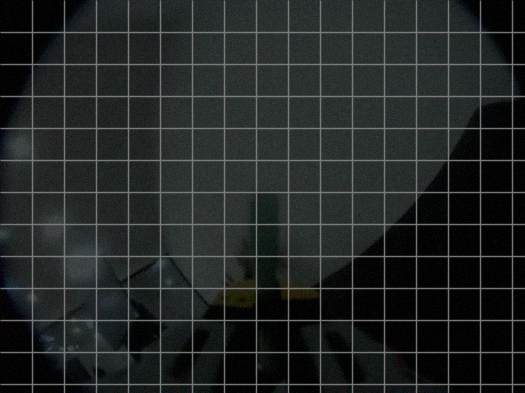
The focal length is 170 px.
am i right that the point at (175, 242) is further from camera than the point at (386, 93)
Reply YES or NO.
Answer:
YES.
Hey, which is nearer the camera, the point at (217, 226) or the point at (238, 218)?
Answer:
The point at (238, 218).
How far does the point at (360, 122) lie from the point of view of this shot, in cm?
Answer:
36 centimeters.
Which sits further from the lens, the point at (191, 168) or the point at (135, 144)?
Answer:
The point at (135, 144).
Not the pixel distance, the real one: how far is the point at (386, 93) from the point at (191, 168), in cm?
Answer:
96 centimeters.
